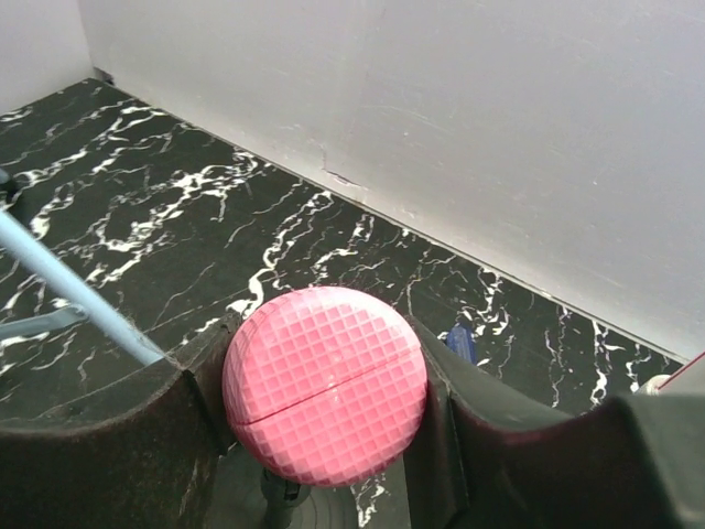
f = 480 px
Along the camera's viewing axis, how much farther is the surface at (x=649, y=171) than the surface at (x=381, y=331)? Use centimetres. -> About 32.7 centimeters.
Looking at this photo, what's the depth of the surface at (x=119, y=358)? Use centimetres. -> The surface at (x=119, y=358) sits about 38.2 centimeters away.
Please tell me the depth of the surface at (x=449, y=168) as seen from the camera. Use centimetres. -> Maybe 52.1 centimeters.
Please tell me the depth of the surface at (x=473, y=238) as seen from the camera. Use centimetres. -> Approximately 55.3 centimeters.
